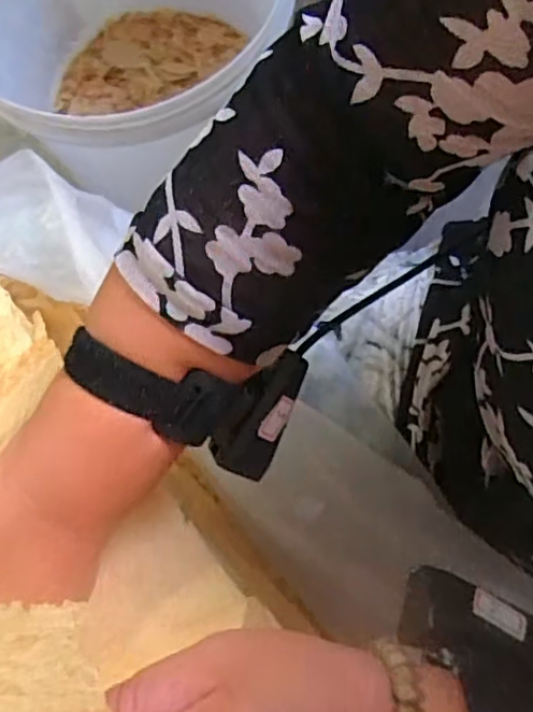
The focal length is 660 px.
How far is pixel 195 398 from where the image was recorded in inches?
12.21

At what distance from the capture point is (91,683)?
0.730 feet

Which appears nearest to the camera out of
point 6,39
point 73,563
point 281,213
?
point 281,213

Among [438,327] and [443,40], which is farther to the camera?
[438,327]

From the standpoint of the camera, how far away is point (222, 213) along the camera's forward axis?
0.28 meters

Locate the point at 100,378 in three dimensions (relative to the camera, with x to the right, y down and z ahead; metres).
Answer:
(-0.074, 0.008, 0.299)

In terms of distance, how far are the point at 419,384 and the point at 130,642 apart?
25.5cm

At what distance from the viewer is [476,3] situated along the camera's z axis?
0.21 meters

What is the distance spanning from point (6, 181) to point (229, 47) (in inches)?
28.47

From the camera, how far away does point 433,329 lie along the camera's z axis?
482 mm

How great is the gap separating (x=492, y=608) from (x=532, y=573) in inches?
5.39

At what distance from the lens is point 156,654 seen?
0.34 metres

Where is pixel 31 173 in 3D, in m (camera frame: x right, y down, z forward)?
(-0.196, -0.153, 0.532)

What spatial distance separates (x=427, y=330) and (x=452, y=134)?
25.7 centimetres

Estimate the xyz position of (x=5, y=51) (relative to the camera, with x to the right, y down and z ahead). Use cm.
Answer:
(-38.7, -45.2, 91.7)

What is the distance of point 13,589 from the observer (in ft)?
1.03

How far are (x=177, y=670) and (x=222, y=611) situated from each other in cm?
8.3

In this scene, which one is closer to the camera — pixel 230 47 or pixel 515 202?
pixel 515 202

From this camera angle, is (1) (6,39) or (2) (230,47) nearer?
(1) (6,39)

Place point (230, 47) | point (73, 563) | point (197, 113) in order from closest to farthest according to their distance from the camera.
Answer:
point (73, 563)
point (197, 113)
point (230, 47)

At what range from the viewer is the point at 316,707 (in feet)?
0.81

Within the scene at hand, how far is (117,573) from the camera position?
1.189 feet

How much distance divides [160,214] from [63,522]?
0.471 feet
